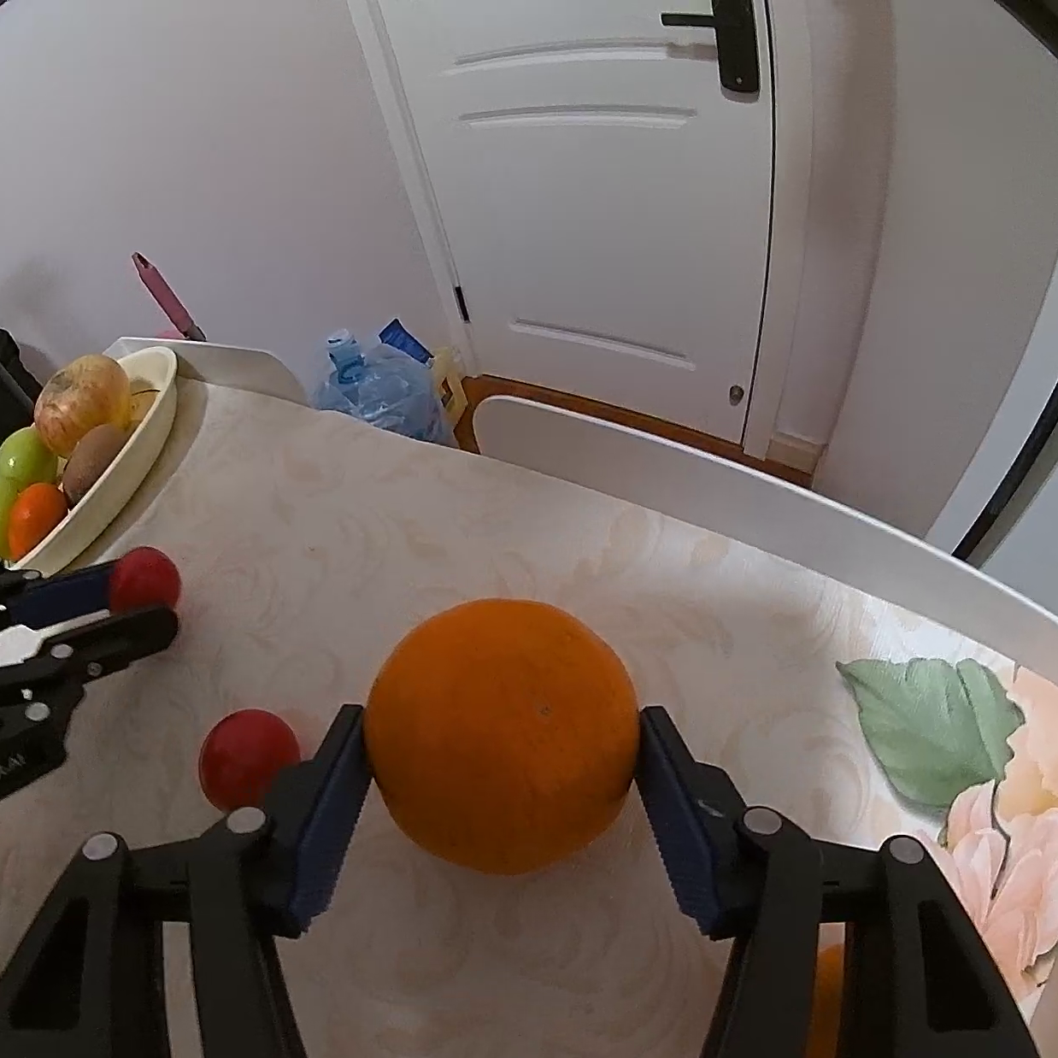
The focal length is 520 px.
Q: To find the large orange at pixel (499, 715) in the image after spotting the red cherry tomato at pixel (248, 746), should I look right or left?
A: right
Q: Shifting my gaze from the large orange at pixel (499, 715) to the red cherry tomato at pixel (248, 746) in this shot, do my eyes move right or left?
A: left
